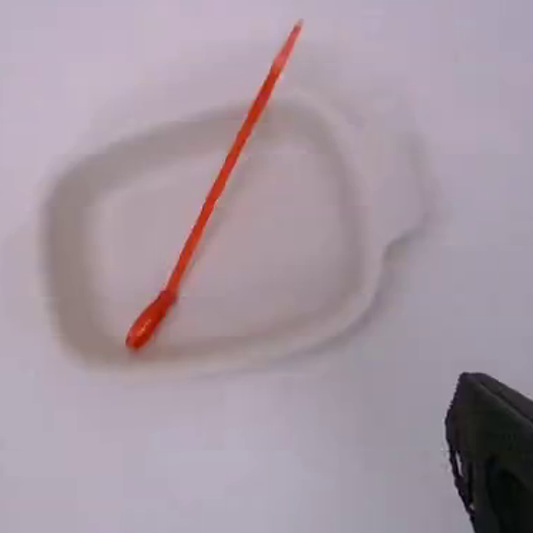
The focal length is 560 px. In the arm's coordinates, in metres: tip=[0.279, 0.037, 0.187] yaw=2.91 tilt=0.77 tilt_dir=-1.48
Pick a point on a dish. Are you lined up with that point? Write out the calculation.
Dish: pixel (381, 201)
Where the gripper would land if it went straight down: (334, 374)
Error right in the image ≈ 0.032 m
Error up in the image ≈ 0.085 m
Image right, in the arm's axes = (cos(yaw), sin(yaw)) = (cos(2.91), sin(2.91)) = (-0.973, 0.230)
Image up, in the arm's axes = (-sin(yaw), cos(yaw)) = (-0.230, -0.973)
Move = error right × image right + error up × image up = 0.032 × (-0.973, 0.230) + 0.085 × (-0.230, -0.973) = (-0.051, -0.075) m
Goal = tip + move = (0.279, 0.037) + (-0.051, -0.075) = (0.228, -0.038) m
Length of the move = √((-0.051)² + (-0.075)²) = 0.091 m
Lined up (within 0.02 m)? 0.091 ≥ 0.02, so no
